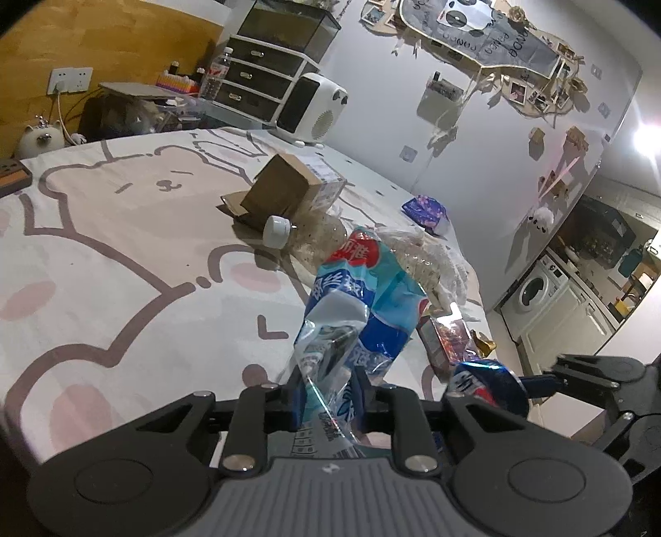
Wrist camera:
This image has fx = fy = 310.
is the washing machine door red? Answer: no, it isn't red
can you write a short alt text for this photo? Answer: a black gripper holds a crumpled blue wrapper over a table with a cartoon-print cover.
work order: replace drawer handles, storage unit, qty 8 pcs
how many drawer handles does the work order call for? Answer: 8 pcs
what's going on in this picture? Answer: a black robotic gripper is gripping some crumpled plastic packaging at a cluttered table, with a small kitchen area off to the right.
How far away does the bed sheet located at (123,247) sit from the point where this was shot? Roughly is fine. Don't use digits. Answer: Twenty-two centimetres
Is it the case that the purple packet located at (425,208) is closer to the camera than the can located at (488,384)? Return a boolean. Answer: False
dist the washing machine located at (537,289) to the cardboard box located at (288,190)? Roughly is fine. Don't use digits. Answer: Three hundred eight centimetres
